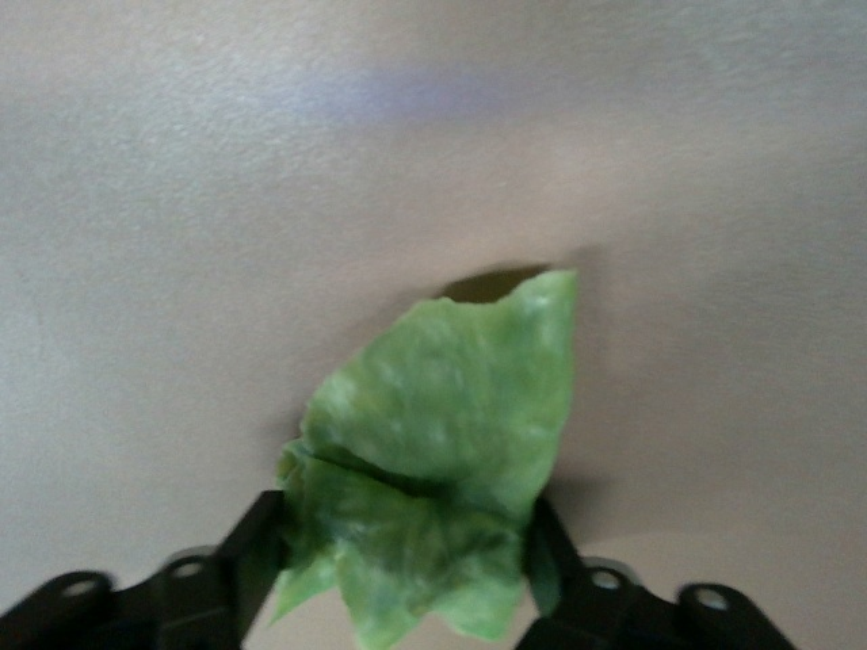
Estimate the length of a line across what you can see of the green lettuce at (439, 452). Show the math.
Actual span: about 5.9 cm
Edges: (303, 418), (546, 480)
Apparent span = sqrt((546 - 303)^2 + (480 - 418)^2) = 251 px
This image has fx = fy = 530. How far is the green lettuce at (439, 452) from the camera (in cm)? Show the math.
Distance = focal length * actual span / apparent span = 530 * 5.9 / 251 = 12.5 cm
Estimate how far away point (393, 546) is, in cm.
12.6
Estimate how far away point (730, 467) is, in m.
0.13
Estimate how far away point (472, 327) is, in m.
0.11
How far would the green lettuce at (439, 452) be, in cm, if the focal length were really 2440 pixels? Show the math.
Distance = focal length * actual span / apparent span = 2440 * 5.9 / 251 = 57.4 cm
